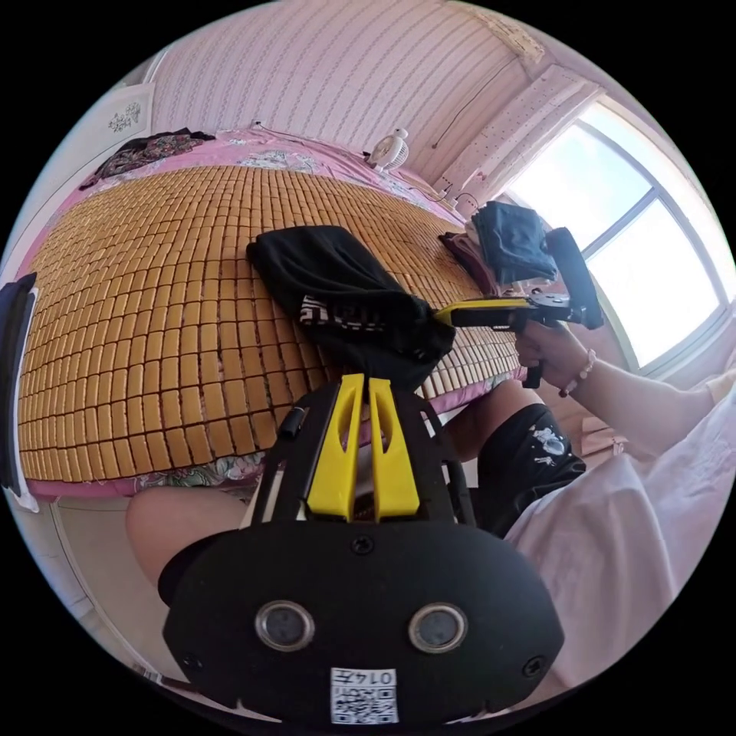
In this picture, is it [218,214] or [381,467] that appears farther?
[218,214]

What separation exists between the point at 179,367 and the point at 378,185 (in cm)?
102.2

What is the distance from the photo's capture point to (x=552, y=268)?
51.6 cm

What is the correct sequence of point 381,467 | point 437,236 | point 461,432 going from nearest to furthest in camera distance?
1. point 381,467
2. point 461,432
3. point 437,236

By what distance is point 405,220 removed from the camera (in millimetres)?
623

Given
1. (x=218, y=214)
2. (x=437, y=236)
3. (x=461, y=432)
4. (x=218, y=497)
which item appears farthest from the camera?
(x=437, y=236)

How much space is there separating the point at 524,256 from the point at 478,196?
1316 millimetres

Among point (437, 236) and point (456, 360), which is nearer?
point (456, 360)

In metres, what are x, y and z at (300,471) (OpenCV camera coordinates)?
(-0.025, 0.034, 0.068)

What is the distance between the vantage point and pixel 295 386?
233 mm

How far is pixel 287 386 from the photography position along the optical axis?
23.0 cm

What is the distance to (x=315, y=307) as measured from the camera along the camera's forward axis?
0.242 metres

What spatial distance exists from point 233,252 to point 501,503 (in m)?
0.590

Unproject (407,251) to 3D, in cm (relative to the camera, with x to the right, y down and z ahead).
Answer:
(9.4, -32.1, 51.2)

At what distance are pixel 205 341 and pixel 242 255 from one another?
0.164m

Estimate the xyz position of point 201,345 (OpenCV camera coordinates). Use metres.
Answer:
(-0.193, -0.032, 0.198)

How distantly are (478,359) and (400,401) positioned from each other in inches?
15.64

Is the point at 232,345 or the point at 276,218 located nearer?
the point at 232,345

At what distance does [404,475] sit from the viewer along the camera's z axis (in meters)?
0.069

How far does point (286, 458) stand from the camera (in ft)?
0.237

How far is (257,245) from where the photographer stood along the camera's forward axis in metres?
0.258

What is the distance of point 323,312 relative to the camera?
0.242 metres

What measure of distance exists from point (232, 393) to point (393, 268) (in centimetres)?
39.6
